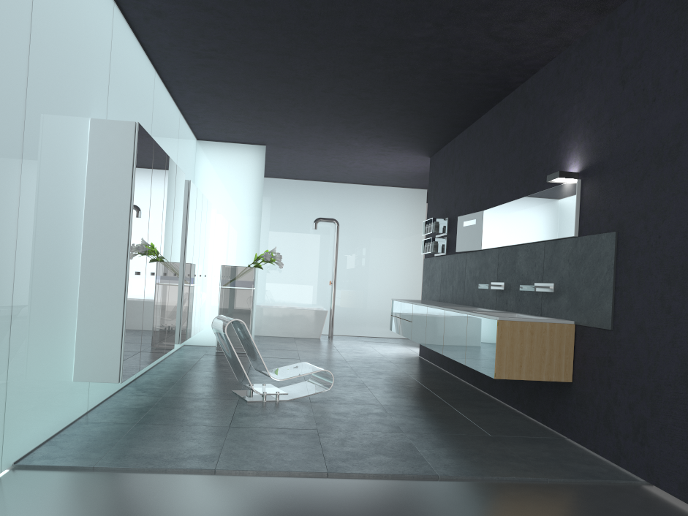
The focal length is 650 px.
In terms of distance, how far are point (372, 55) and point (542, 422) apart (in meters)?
4.25

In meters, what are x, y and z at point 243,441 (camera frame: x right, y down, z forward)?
(-0.80, 1.47, 5.15)

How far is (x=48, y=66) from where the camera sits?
14.8 feet

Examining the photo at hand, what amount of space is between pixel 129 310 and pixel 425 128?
6.02m

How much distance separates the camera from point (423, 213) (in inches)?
641

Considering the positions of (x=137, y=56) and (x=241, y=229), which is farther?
(x=241, y=229)

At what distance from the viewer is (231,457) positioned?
4.67 m

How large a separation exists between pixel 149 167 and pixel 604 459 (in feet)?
15.5

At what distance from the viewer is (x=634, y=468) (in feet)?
15.7

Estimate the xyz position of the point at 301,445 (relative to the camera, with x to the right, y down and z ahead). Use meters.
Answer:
(-0.34, 1.49, 5.14)

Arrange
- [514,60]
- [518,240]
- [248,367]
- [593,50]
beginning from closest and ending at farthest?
[593,50], [514,60], [518,240], [248,367]

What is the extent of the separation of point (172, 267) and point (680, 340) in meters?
5.48

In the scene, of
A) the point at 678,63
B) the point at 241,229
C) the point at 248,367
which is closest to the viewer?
the point at 678,63

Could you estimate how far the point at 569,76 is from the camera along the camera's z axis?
6416 mm

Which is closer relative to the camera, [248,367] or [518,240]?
[518,240]

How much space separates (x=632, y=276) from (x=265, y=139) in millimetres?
7923

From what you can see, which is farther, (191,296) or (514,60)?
(191,296)

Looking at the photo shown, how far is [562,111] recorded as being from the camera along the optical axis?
21.4 ft

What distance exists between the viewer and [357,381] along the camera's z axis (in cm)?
869

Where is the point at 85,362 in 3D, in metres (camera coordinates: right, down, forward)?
(-2.16, 0.87, 5.43)

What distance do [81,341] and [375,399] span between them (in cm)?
335

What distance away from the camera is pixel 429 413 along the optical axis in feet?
22.1

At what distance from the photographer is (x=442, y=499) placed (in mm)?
4064
